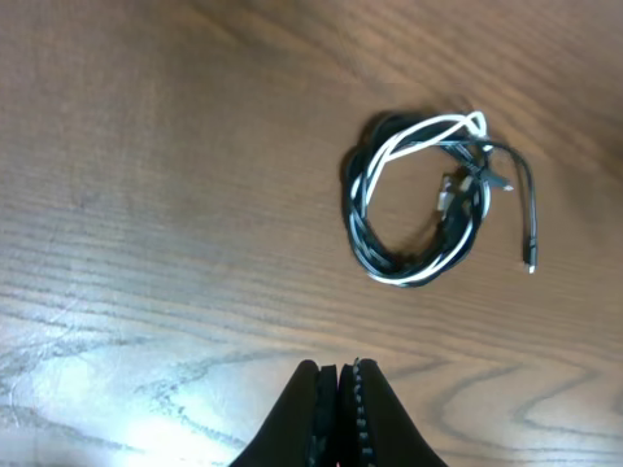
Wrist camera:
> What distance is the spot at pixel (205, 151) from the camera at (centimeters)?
It's roughly 25.4 centimeters from the lens.
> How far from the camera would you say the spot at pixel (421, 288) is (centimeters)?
About 31.6 centimeters.
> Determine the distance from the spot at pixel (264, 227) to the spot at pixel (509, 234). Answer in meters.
I get 0.206 meters.
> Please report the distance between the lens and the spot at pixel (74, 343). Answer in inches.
It's roughly 9.6 inches from the lens.
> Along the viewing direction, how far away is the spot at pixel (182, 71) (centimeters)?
The depth is 24.4 centimeters.
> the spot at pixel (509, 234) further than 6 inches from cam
yes
